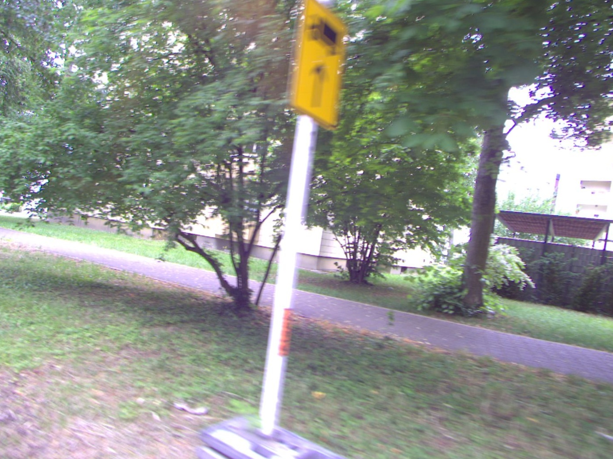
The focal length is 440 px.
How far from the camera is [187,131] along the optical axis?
146 inches

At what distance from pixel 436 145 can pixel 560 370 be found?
468 centimetres

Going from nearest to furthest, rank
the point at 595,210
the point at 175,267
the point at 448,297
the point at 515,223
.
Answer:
the point at 448,297
the point at 175,267
the point at 515,223
the point at 595,210

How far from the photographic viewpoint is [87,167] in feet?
17.4

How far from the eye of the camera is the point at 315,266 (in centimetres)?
1815

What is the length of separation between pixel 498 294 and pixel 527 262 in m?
1.41

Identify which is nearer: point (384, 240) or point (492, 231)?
point (384, 240)

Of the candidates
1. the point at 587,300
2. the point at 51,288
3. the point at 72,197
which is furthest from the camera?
the point at 587,300

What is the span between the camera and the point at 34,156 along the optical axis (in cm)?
507

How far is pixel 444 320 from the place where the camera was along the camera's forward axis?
9.16 metres

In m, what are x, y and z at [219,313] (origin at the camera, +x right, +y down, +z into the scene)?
(-1.39, 1.28, 6.80)

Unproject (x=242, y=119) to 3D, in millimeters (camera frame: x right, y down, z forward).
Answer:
(-473, -768, 3190)

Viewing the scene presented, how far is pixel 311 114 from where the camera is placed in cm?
233

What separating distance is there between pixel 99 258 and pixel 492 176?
406 inches

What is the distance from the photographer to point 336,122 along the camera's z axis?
254 centimetres

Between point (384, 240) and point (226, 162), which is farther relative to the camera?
point (384, 240)

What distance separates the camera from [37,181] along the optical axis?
6.05 metres

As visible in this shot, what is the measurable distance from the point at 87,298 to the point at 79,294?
338 millimetres

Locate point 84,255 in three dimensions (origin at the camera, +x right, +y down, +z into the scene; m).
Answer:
(-6.38, 0.71, 12.19)

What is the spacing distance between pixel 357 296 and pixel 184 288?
175 inches

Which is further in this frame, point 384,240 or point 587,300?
point 587,300

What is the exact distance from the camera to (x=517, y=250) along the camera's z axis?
1352cm

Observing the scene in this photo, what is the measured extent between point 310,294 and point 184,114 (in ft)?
23.6
